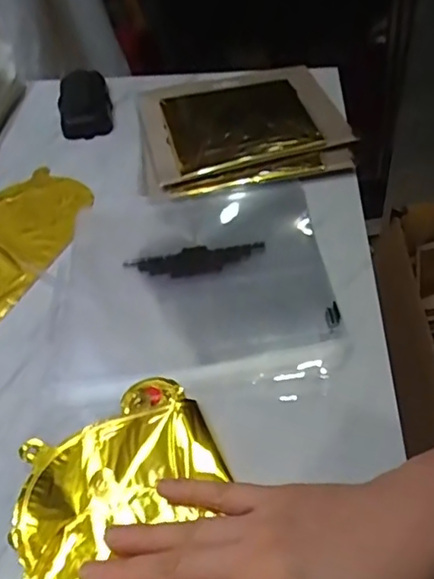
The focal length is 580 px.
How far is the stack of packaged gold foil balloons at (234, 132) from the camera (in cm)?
58.1
